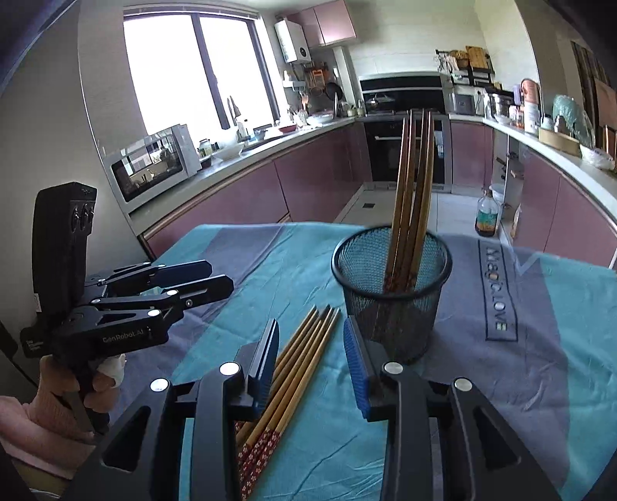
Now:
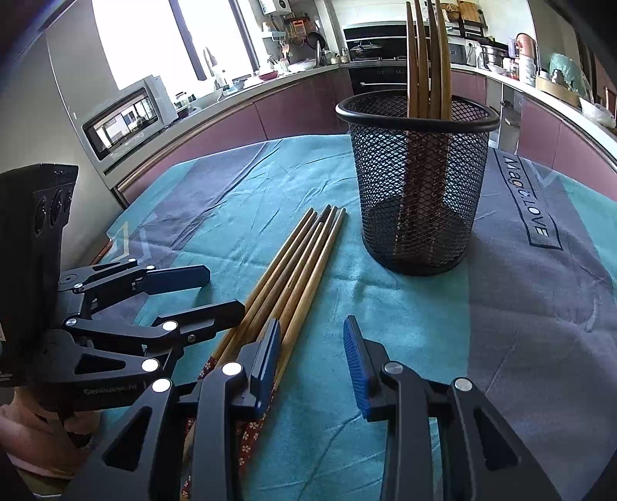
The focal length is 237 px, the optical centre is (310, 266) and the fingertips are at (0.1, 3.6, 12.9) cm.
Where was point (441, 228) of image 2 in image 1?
[405, 333]
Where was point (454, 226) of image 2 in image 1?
[415, 332]
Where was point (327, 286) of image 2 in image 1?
[319, 371]
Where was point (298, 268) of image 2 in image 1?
[301, 356]
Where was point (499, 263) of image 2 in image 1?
[451, 358]
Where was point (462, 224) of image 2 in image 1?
[422, 330]
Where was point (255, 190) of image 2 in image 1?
[272, 278]
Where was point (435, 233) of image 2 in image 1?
[400, 337]
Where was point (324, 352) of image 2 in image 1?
[314, 416]
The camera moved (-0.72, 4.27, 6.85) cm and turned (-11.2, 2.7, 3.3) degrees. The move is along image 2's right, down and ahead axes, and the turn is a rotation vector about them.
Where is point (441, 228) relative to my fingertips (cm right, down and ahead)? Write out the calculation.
In image 1: (405, 333)
Lens distortion: too large to triangulate
Estimated depth ≈ 11.2 cm
Right of the camera ≈ 7.0 cm
Down from the camera ≈ -2.1 cm
From the fingertips = (right, down, depth) - fingertips = (7.0, -2.1, 11.2) - (0.1, 3.6, 12.9) = (6.9, -5.7, -1.7) cm
If I closed now, would that point be between the fingertips? no
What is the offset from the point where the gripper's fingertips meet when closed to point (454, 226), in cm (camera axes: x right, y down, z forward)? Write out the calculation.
In image 1: (415, 332)
Lens distortion: too large to triangulate
Estimated depth ≈ 11.2 cm
Right of the camera ≈ 7.9 cm
Down from the camera ≈ -2.2 cm
From the fingertips = (right, down, depth) - fingertips = (7.9, -2.2, 11.2) - (0.1, 3.6, 12.9) = (7.8, -5.8, -1.7) cm
If I closed now, would that point be between the fingertips? no
